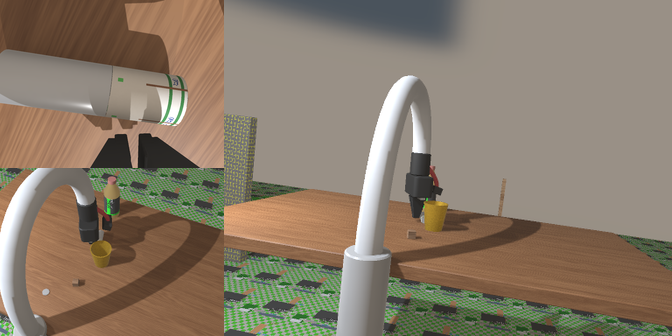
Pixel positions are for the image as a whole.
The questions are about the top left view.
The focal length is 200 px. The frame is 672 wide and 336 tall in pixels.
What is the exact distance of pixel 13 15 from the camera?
0.264 ft

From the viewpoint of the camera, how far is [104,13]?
0.08 m

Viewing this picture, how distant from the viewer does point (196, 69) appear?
9.0 cm

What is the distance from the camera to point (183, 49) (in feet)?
0.29

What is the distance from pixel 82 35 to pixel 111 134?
4.9cm

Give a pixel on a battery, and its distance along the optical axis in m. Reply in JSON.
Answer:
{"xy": [91, 88], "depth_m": 0.069}

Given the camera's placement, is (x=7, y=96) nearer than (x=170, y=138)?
Yes

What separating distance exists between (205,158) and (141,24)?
0.253 feet

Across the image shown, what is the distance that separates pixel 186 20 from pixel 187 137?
5.7cm

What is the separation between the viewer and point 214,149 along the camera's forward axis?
10.3 centimetres

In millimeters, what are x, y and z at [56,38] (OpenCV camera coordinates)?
(-23, -19, 84)

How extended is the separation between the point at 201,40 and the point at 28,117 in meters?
0.09

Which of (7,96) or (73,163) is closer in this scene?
(7,96)

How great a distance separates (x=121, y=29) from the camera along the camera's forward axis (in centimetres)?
8.4

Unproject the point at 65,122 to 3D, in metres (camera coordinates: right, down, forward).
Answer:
(-0.022, 0.019, 0.095)

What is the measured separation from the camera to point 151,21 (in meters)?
0.08

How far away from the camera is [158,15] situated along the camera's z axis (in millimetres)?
83

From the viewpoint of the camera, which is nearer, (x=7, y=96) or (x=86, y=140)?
(x=7, y=96)
